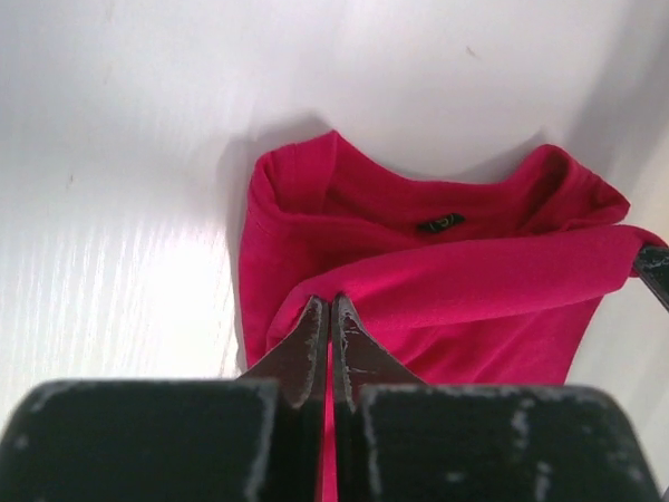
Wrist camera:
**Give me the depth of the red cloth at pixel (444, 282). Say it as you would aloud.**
Nineteen centimetres.

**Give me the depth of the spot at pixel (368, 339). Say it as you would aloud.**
Ten centimetres.

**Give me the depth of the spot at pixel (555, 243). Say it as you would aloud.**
Twenty-two centimetres.

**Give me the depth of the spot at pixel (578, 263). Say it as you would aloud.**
Twenty-two centimetres.

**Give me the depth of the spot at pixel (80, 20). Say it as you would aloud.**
Twelve centimetres.

